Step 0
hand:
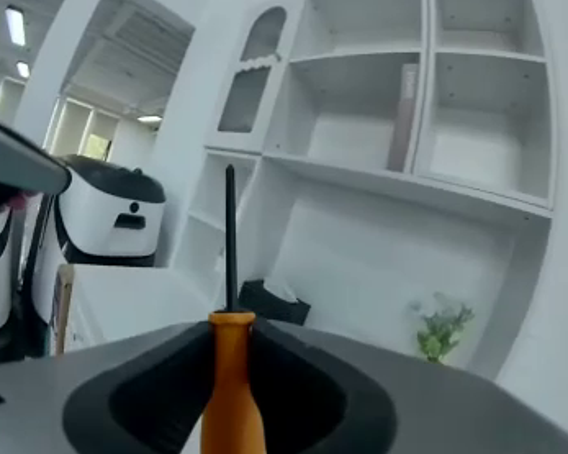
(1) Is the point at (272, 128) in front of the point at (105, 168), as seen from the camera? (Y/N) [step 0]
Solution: Y
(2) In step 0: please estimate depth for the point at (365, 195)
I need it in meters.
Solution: 0.781 m
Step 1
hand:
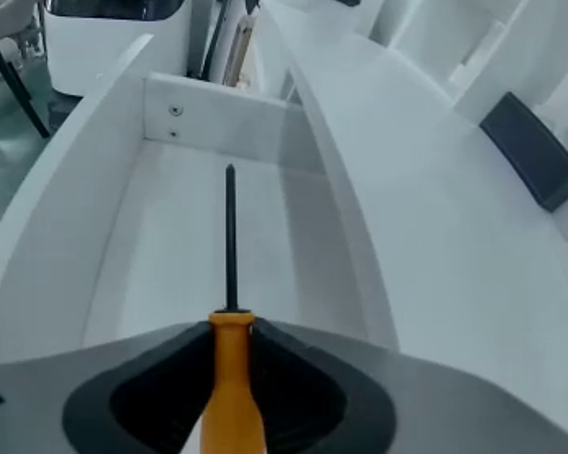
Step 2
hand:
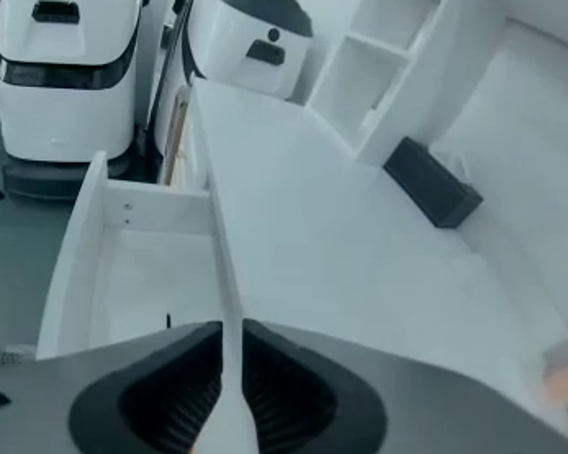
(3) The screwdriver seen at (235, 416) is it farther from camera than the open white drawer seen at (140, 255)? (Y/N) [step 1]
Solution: N
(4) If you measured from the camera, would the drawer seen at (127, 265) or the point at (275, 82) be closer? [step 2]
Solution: The drawer seen at (127, 265)
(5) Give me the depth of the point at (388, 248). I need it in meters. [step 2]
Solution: 0.370 m
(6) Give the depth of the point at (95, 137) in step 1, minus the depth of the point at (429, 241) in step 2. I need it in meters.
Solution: -0.334 m
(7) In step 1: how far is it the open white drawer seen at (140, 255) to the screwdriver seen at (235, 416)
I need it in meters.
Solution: 0.145 m
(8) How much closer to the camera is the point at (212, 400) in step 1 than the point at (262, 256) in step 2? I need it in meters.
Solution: 0.152 m
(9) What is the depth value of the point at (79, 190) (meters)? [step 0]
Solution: 0.830 m
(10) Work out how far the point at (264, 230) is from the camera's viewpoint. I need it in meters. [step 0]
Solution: 0.824 m
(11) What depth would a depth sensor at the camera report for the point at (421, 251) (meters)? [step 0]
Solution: 0.681 m
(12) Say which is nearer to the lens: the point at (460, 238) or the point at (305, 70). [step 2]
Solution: The point at (460, 238)
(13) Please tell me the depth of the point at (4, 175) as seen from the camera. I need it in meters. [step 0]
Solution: 0.100 m
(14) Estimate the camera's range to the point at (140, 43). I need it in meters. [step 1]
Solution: 0.163 m
